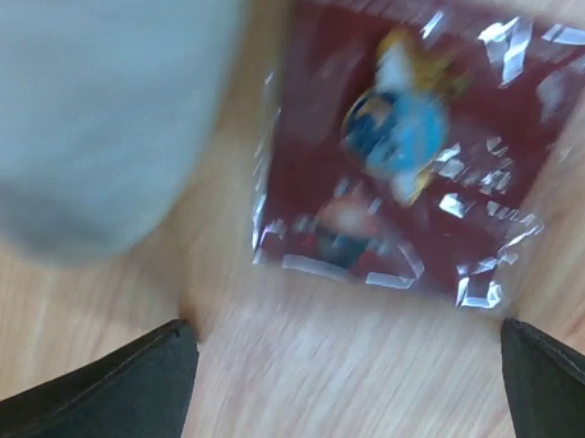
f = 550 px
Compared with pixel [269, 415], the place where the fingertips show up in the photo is higher.
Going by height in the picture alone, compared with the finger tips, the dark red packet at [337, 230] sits higher.
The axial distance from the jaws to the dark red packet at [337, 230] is 0.01 m.
